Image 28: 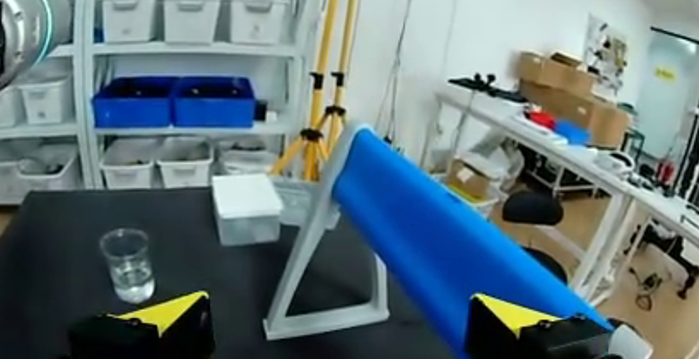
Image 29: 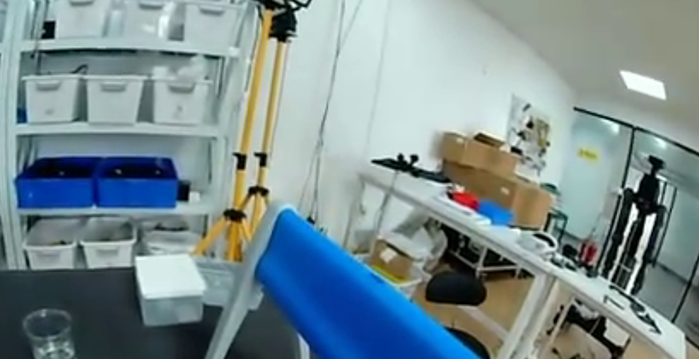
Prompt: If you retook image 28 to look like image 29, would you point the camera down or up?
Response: Up

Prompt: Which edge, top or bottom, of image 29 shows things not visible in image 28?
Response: Top

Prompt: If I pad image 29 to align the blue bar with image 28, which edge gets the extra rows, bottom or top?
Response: Bottom

